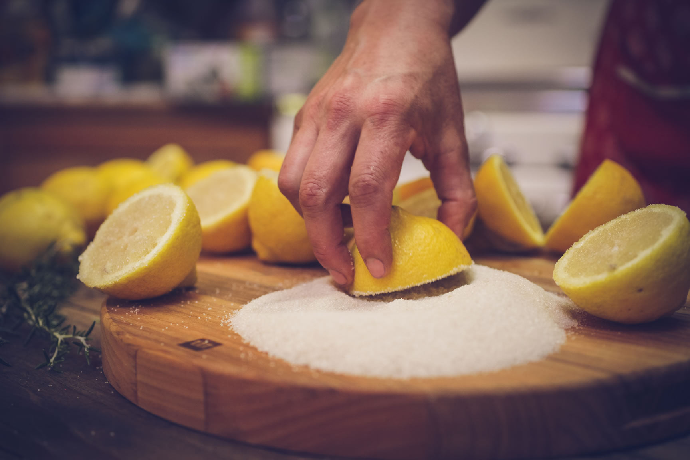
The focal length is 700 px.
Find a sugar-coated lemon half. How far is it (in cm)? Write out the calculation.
Location: (413, 256)
Opposite edges: (349, 288), (457, 236)
Span in pixels = √((457 - 349)² + (288 - 236)²) = 120 px
Physical span ≈ 6.8 cm
Depth = focal length · physical span / span in pixels = 700 · 6.8 / 120 = 39.7 cm
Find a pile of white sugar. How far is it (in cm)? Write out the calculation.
Location: (410, 328)
Opposite edges: (236, 330), (573, 322)
Span in pixels = √((573 - 236)² + (330 - 322)²) = 337 px
Physical span ≈ 16.5 cm
Depth = focal length · physical span / span in pixels = 700 · 16.5 / 337 = 34.3 cm
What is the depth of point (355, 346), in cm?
32.7
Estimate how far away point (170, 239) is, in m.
0.405
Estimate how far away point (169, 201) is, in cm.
43.4
